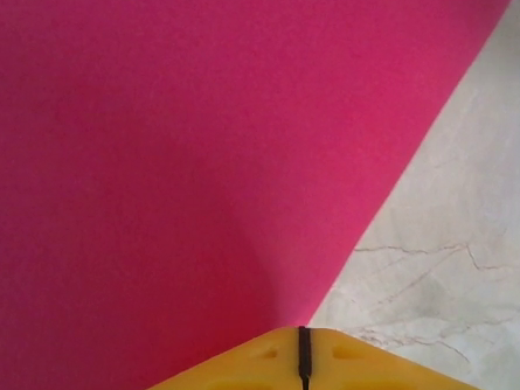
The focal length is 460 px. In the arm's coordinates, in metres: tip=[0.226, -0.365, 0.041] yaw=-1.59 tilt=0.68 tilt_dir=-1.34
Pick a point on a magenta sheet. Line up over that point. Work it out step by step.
Magenta sheet: at (189, 90)
Going straight down, the gripper lands at: (251, 309)
Gap right in the picture ~ -0.011 m
Gap up in the picture ~ 0.052 m
Picture right, in the arm's axes = (cos(yaw), sin(yaw)) = (cos(-1.59), sin(-1.59)) = (-0.019, -1.000)
Picture up, in the arm's axes = (-sin(yaw), cos(yaw)) = (1.000, -0.019)
Move = gap right * picture right + gap up * picture up = -0.011 * (-0.019, -1.000) + 0.052 * (1.000, -0.019) = (0.052, 0.010) m
Target = tip + move = (0.226, -0.365) + (0.052, 0.010) = (0.278, -0.355) m
Length of the move = sqrt(0.052**2 + 0.010**2) = 0.053 m
Lined up before moving (within 0.02 m)? 0.053 >= 0.02, so no
